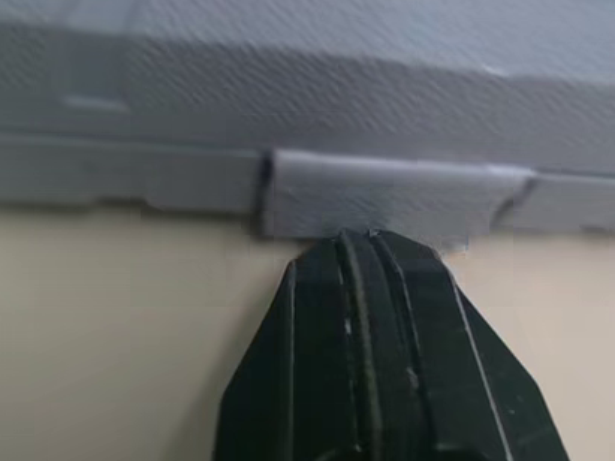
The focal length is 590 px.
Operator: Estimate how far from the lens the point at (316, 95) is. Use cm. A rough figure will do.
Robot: It's 7 centimetres away.
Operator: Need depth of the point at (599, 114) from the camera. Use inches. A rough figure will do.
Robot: Its depth is about 3 inches.
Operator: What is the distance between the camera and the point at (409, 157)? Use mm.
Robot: The camera is 80 millimetres from the point at (409, 157).
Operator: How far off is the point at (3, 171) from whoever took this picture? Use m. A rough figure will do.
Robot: Somewhere near 0.08 metres.
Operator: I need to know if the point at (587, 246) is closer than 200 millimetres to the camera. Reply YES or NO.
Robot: YES.
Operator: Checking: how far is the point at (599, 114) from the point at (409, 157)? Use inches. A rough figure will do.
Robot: I get 1 inch.
